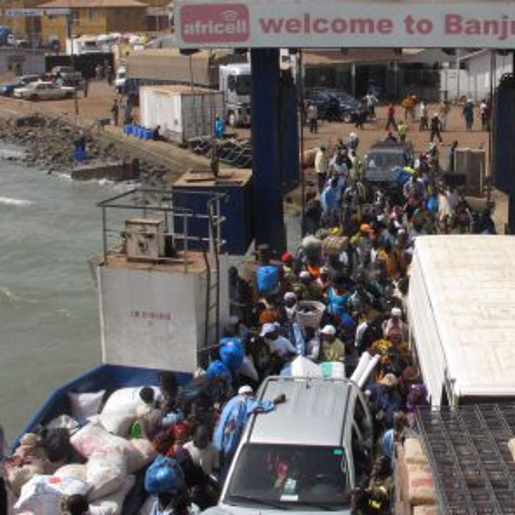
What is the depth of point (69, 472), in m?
8.668
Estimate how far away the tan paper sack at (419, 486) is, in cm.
712.3
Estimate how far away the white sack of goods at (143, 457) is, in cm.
909.4
